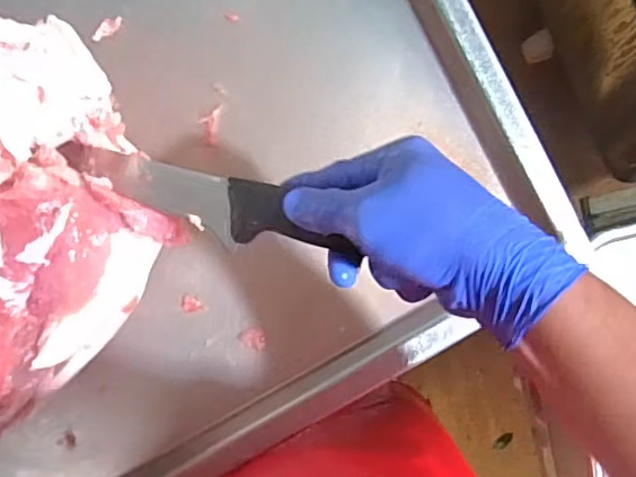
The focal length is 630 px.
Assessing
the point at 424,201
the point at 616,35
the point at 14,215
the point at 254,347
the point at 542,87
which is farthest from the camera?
the point at 542,87

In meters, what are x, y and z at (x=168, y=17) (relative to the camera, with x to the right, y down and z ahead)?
(-0.126, -0.193, 0.590)

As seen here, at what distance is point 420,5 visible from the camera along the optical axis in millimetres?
565

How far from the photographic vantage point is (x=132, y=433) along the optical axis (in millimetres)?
586

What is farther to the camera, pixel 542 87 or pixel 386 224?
pixel 542 87

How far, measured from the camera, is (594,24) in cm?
95.1

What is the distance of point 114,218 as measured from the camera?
1.419 feet

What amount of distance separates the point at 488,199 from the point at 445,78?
0.284 m

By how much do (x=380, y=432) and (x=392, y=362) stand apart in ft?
0.547

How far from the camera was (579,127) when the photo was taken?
109.8cm

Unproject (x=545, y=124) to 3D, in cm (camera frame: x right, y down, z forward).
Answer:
(45.5, -22.7, 121.4)

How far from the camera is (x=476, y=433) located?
1412 millimetres

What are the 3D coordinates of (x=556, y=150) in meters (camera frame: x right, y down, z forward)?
(0.463, -0.170, 1.173)

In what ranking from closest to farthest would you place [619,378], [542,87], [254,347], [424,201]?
[619,378] < [424,201] < [254,347] < [542,87]

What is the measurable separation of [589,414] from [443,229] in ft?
0.367

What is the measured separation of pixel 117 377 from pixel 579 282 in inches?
17.04

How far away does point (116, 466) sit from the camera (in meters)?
0.586

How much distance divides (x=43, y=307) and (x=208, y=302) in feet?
0.576

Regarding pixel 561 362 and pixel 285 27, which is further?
pixel 285 27

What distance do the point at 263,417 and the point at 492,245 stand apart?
346 millimetres

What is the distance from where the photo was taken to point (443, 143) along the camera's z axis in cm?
57.2

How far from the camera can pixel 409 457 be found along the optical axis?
612mm

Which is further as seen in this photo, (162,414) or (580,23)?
(580,23)
